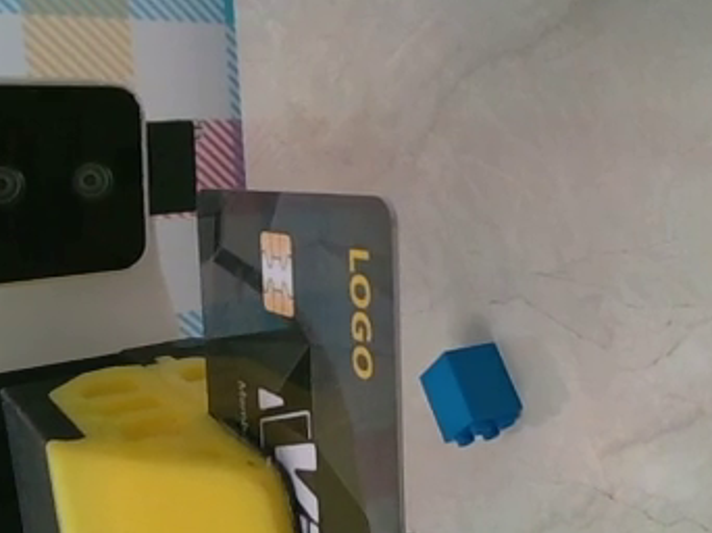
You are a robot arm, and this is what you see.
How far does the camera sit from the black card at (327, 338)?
121 millimeters
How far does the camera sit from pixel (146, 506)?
117 millimeters
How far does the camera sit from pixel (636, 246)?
332 millimeters
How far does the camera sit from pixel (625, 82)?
328 millimeters
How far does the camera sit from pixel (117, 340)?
192 millimeters
